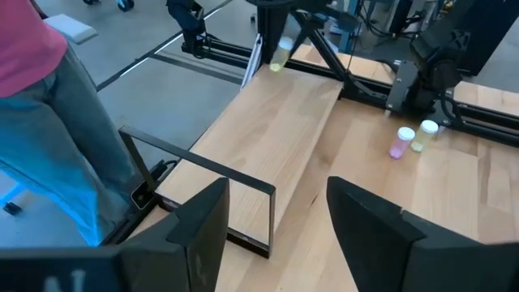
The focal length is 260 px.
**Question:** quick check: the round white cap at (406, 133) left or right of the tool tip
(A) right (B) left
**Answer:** A

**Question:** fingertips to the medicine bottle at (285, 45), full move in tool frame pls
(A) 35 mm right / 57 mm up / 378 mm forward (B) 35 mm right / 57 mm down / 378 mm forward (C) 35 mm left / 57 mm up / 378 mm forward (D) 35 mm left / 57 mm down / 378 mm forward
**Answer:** A

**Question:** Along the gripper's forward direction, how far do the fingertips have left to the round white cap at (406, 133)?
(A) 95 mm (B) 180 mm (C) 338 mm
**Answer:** C

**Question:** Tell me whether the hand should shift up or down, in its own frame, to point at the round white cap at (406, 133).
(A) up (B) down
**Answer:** B

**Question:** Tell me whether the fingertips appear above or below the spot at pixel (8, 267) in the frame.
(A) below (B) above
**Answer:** B

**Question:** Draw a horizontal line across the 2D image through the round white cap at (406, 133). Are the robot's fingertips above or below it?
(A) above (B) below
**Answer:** B

